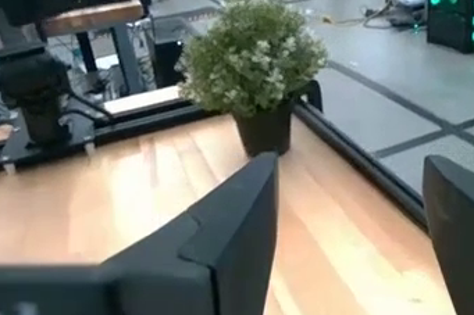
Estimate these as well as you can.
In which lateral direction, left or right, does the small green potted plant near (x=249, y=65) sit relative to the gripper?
left

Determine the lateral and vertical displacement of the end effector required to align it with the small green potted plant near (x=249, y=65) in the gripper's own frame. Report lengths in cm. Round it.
8 left, 8 down

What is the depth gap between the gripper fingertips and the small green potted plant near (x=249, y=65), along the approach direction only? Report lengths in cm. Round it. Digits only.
41

